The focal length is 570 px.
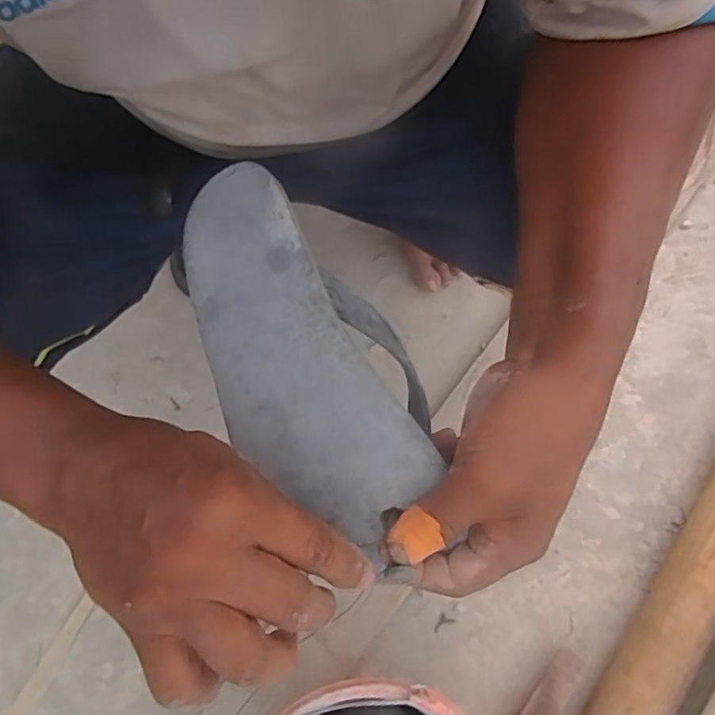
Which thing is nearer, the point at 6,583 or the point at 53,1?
the point at 53,1

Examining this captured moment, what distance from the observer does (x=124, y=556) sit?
0.744 feet

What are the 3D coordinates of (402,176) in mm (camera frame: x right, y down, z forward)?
(34, -136, 426)

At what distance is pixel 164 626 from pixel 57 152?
1.184ft

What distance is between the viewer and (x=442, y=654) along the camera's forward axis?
66.9 cm

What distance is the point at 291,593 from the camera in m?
0.23

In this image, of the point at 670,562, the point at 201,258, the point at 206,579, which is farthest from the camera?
the point at 670,562

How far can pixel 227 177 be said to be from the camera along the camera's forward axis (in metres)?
0.33

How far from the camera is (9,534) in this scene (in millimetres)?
747

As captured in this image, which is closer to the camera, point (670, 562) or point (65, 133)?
point (65, 133)

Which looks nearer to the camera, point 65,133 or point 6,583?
point 65,133

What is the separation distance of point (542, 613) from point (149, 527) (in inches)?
23.71

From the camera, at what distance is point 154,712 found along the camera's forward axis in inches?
26.21

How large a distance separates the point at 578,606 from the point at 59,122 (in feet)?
2.40

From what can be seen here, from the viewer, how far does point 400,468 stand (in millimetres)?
275

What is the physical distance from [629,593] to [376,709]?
0.34 m

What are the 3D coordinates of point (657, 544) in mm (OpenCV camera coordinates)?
(374, 234, 705)

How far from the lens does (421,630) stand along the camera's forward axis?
67.4 cm

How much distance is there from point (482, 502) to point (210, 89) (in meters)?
0.29

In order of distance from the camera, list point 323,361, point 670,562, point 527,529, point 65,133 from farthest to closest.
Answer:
1. point 670,562
2. point 65,133
3. point 323,361
4. point 527,529

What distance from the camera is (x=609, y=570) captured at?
0.69m

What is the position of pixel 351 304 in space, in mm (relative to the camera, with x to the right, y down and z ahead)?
(-3, -28, 301)

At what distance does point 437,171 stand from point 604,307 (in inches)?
7.70
